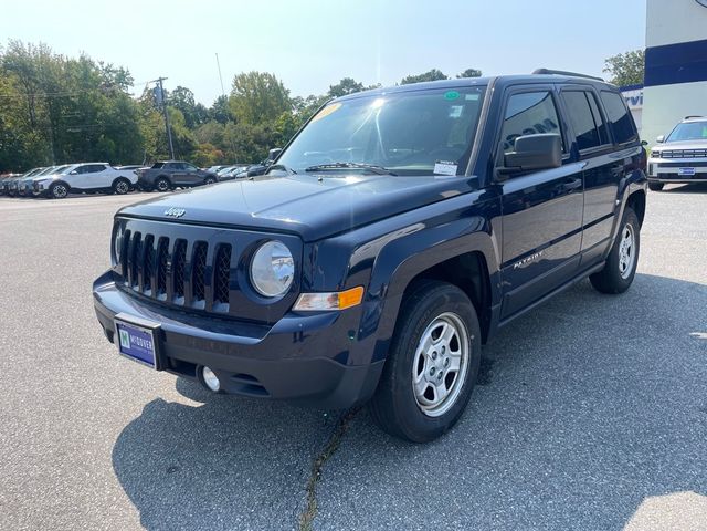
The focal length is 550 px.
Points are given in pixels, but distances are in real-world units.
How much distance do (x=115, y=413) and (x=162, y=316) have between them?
1081 millimetres

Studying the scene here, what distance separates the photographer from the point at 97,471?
271 cm

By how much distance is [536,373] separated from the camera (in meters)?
3.62

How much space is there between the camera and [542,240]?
3.62 meters

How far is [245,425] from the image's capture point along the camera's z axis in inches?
122

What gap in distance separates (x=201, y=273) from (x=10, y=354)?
2795 millimetres

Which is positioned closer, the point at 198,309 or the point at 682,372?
the point at 198,309

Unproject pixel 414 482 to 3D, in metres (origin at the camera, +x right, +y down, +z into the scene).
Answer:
(0.28, 1.01, 2.53)

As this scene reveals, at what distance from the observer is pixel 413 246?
8.38 ft

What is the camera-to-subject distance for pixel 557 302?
5.07m

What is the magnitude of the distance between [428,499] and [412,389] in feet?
1.61

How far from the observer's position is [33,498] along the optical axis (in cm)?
252

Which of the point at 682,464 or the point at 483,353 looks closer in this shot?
the point at 682,464

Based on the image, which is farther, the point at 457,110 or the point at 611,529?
the point at 457,110

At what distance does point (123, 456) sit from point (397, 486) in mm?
1438

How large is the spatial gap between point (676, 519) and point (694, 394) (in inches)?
49.7

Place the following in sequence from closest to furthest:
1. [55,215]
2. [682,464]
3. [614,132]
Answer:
[682,464], [614,132], [55,215]

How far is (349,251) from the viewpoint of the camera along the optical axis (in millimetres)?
2301

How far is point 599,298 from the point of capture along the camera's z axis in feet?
17.0

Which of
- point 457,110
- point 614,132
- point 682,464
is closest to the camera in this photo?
point 682,464

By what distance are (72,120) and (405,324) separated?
4720 cm

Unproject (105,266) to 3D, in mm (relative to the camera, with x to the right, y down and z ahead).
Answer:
(-3485, 8, 7680)

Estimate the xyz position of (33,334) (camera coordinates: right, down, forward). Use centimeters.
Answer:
(-282, 61, 482)
